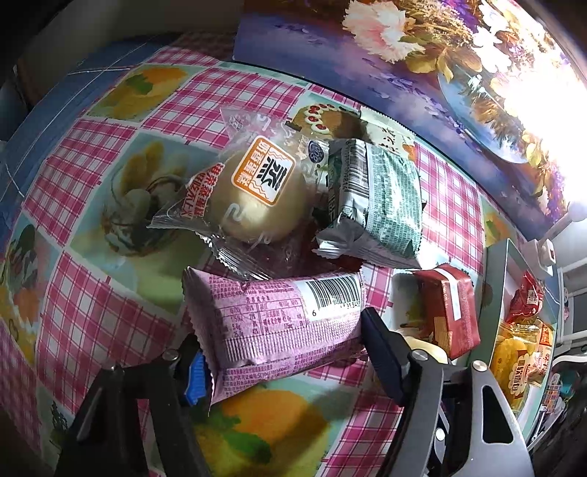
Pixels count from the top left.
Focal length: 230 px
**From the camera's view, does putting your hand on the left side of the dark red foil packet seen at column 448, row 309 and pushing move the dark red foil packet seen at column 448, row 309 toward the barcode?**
no

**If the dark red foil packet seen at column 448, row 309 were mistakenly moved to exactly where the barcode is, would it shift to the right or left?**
left

